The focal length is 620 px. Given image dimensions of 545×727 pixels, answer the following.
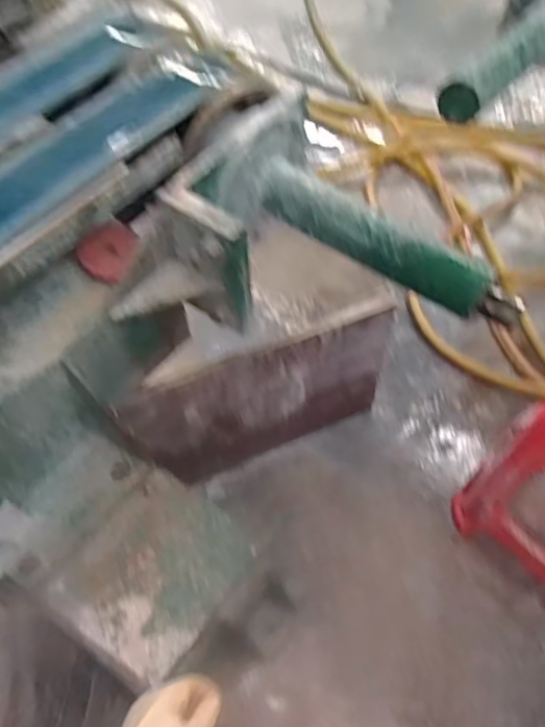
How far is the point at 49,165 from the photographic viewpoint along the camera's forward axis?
871 mm

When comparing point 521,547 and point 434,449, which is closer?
point 521,547

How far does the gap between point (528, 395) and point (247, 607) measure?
2.884ft

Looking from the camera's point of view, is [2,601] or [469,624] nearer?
[2,601]

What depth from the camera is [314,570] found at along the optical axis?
4.160 feet

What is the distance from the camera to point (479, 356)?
1617mm

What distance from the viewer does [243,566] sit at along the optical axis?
0.95 meters

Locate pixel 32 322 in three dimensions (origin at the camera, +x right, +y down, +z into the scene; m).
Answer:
(-0.333, -0.053, 0.904)

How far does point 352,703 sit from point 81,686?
20.32 inches

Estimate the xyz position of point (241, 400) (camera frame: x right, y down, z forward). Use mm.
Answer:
(-60, 75, 1231)

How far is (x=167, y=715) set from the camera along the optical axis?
49.2 cm

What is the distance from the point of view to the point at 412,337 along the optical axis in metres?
1.65

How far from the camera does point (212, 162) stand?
932 millimetres

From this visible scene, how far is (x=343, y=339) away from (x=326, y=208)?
1.021 feet

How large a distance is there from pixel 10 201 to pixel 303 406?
2.358 feet

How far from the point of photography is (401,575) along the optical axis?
127.7cm

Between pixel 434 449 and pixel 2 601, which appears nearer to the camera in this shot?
pixel 2 601

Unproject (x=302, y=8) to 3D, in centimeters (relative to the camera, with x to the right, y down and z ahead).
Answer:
(12.4, -132.8, 248.8)

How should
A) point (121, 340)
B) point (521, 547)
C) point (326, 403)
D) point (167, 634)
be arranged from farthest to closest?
1. point (326, 403)
2. point (521, 547)
3. point (121, 340)
4. point (167, 634)

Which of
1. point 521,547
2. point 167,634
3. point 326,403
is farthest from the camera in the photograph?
point 326,403

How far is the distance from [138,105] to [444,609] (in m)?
1.07

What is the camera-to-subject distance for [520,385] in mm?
1508

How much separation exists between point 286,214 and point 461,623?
0.88 meters
